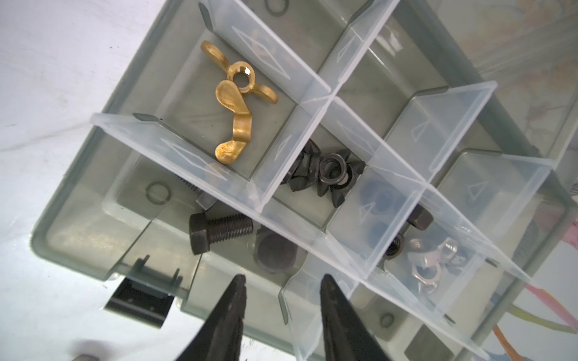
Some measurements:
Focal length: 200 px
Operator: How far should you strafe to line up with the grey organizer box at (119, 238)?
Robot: Measured sideways from the fingers, the position of the grey organizer box is 3.7 inches left.
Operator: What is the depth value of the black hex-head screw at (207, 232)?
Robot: In camera coordinates, the black hex-head screw at (207, 232) has a depth of 5.1 inches.
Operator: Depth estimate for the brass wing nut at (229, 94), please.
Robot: From the viewpoint of this photo, the brass wing nut at (229, 94) is 4.8 inches away.
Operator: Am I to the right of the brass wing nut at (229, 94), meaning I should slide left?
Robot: yep
